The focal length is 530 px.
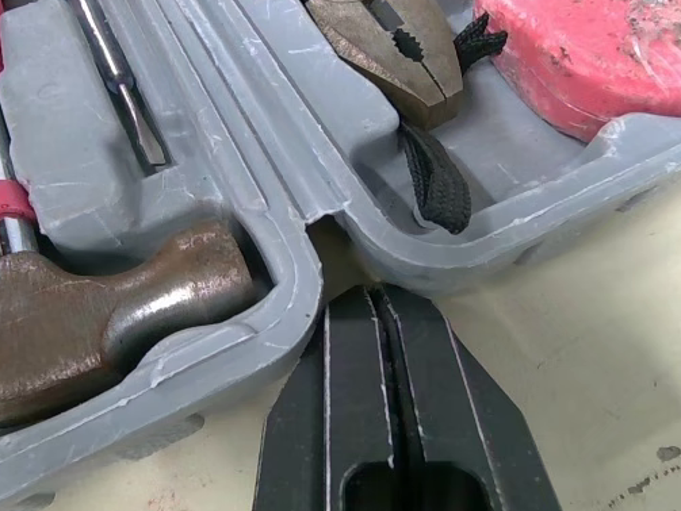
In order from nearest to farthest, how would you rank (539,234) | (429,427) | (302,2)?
(429,427) < (539,234) < (302,2)

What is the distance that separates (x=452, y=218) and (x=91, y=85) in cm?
7.9

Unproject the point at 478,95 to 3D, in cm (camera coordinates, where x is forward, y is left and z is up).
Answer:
(12.0, -3.1, 3.6)

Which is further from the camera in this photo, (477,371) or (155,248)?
(155,248)

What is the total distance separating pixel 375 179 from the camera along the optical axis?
0.104m

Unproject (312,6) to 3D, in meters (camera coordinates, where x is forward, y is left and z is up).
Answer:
(0.122, 0.007, 0.057)

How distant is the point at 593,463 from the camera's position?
0.091 meters

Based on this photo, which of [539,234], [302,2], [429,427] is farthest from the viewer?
[302,2]

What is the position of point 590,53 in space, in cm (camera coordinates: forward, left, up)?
(10.3, -4.8, 3.9)

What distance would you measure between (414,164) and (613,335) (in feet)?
0.166

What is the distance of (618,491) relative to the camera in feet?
0.293

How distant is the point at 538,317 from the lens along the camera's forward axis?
10.3 cm

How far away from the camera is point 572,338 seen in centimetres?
10.1

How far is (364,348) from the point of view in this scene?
0.074 metres

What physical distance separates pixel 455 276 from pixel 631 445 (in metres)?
0.046

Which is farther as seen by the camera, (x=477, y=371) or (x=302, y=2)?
(x=302, y=2)

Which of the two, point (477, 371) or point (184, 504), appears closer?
point (477, 371)

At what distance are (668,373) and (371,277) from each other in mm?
58

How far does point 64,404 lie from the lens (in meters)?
0.075

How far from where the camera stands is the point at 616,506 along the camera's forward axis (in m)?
0.088

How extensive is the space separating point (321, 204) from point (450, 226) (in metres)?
0.021

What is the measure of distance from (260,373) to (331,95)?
0.059 meters

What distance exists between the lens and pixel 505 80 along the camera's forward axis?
4.79 inches
